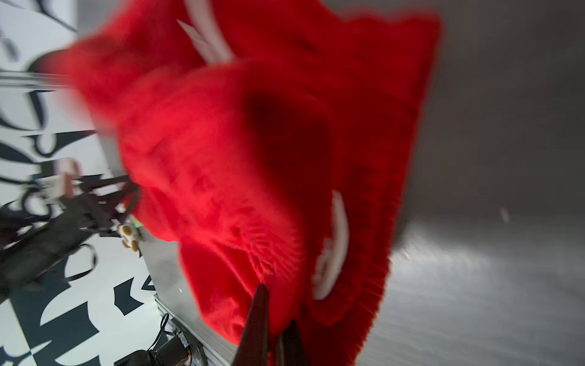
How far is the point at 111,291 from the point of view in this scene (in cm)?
67.4

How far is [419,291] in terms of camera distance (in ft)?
0.356

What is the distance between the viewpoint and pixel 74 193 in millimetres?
347

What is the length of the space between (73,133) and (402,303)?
3.097ft

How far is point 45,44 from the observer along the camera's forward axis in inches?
20.25

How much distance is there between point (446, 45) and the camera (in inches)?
2.98

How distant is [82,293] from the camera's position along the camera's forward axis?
2.066 feet

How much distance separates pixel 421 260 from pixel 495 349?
4.4 cm

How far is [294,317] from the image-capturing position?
0.076 meters

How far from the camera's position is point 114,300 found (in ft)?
2.215

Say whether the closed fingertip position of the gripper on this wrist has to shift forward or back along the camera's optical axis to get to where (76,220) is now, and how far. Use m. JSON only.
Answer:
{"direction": "forward", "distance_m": 0.231}

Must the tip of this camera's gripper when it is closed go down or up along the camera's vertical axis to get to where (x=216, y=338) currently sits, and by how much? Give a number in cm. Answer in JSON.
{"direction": "down", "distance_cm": 21.5}

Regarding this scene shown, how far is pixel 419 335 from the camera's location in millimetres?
115

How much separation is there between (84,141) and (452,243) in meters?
0.945

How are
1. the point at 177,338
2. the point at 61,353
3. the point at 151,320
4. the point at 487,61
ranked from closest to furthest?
the point at 487,61, the point at 177,338, the point at 61,353, the point at 151,320

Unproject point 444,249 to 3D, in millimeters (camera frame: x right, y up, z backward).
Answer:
(77, -29, -96)

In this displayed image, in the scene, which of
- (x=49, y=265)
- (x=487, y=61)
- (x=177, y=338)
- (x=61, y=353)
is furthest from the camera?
(x=61, y=353)

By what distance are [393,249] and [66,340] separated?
0.922 meters

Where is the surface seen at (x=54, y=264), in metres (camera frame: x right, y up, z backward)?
(-0.358, -0.118, -0.324)

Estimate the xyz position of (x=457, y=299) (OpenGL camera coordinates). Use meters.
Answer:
(0.085, -0.051, -0.097)

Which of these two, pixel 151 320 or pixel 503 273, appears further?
pixel 151 320

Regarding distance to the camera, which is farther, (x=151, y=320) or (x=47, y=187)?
(x=151, y=320)

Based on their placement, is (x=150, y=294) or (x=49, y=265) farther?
(x=150, y=294)

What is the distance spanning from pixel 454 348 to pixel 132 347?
3.062ft

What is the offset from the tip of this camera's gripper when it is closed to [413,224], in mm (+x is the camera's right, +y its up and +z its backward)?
(67, 32, -8)

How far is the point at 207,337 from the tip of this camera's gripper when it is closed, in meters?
0.428

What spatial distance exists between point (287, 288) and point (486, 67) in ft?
0.349
